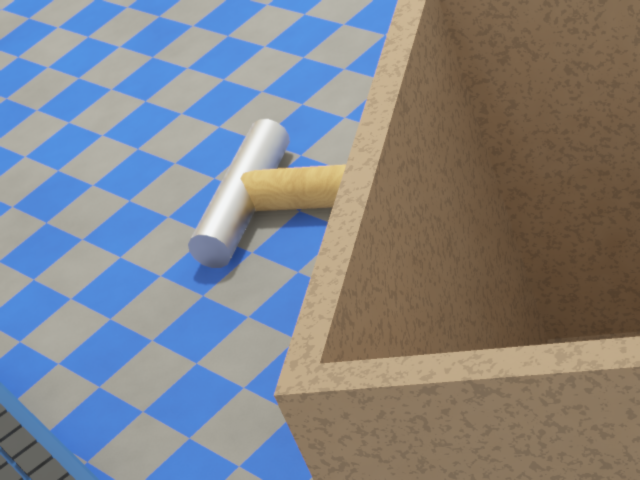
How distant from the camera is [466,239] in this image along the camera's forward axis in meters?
0.718

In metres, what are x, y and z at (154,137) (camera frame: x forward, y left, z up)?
(1.117, 0.112, 0.069)

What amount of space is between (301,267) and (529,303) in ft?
0.605

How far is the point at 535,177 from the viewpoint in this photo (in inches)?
30.34

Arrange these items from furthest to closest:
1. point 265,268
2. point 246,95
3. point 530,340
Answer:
point 246,95
point 265,268
point 530,340

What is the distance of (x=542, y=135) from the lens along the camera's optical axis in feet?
2.473

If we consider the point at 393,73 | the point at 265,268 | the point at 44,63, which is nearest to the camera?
the point at 393,73

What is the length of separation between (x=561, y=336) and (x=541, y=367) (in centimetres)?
33.3

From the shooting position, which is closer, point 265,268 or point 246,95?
point 265,268

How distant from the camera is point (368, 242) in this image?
0.598 meters

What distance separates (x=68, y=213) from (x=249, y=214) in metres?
0.150

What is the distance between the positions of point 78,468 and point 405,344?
29.3 centimetres

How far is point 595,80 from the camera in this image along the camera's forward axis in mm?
728

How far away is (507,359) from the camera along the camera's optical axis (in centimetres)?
51.4

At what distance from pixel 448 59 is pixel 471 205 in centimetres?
6.5

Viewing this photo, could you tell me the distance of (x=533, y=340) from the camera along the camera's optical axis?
0.809m

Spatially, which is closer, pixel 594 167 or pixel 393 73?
pixel 393 73

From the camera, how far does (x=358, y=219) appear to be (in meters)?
0.595

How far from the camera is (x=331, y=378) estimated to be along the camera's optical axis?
0.533m

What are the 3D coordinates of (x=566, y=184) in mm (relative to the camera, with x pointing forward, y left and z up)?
(770, -115, 26)

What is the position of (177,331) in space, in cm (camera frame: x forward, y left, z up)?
(94.5, 8.2, -5.2)

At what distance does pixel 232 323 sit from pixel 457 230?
0.258 metres
